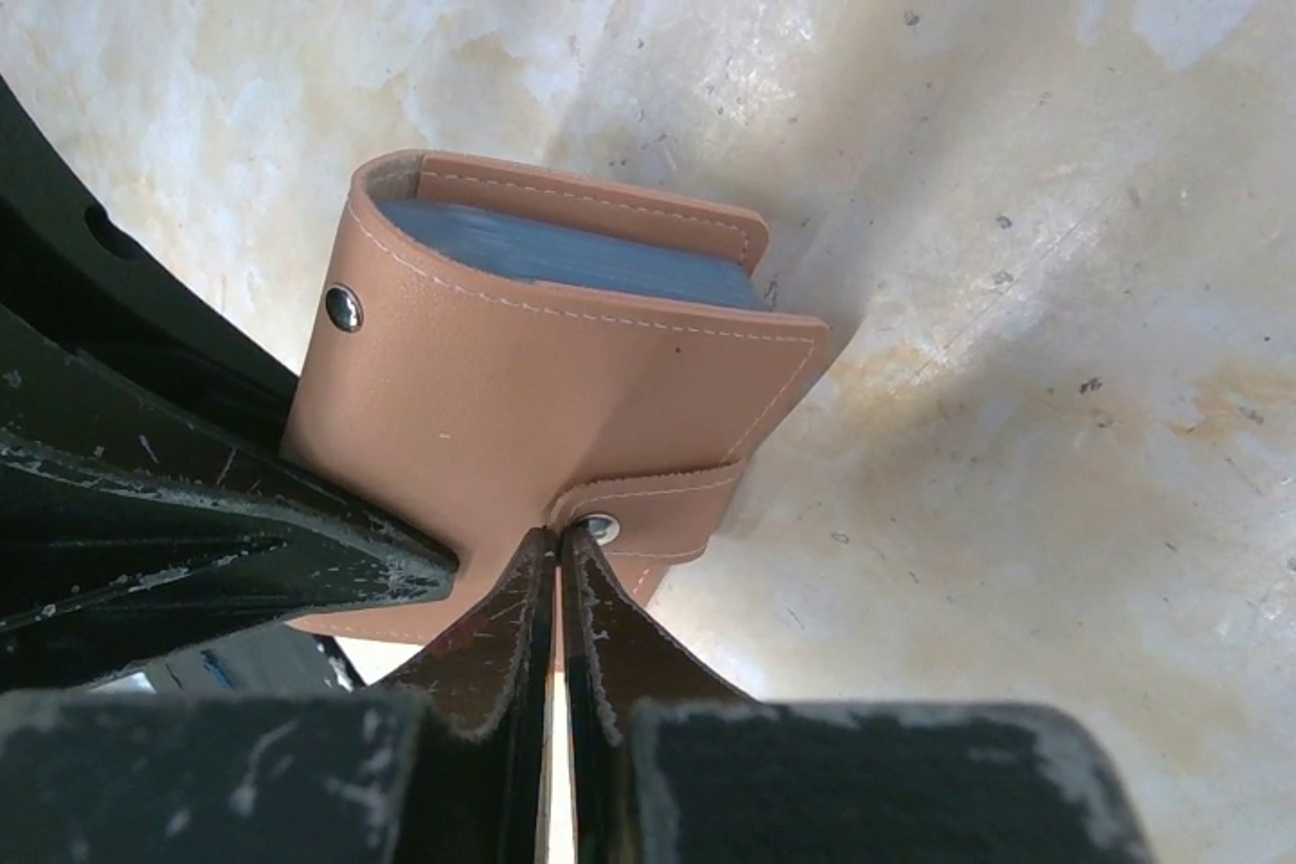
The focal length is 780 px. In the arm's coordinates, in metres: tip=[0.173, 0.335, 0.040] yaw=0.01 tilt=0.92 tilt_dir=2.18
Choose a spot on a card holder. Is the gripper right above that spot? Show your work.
Card holder: pixel (522, 400)
Where the gripper would land: (643, 514)
Error right in the image: about 0.013 m (as if seen from straight overhead; perspective puts the point's pixel left of the landing spot)
Error up in the image: about 0.031 m
Image right, in the arm's axes = (cos(yaw), sin(yaw)) = (cos(0.01), sin(0.01)) = (1.000, 0.010)
Image up, in the arm's axes = (-sin(yaw), cos(yaw)) = (-0.010, 1.000)
Move = error right * image right + error up * image up = 0.013 * (1.000, 0.010) + 0.031 * (-0.010, 1.000) = (0.013, 0.031) m
Goal = tip + move = (0.173, 0.335) + (0.013, 0.031) = (0.186, 0.366) m
Length of the move = sqrt(0.013^2 + 0.031^2) = 0.034 m
Lined up (within 0.02 m)? 0.034 >= 0.02, so no
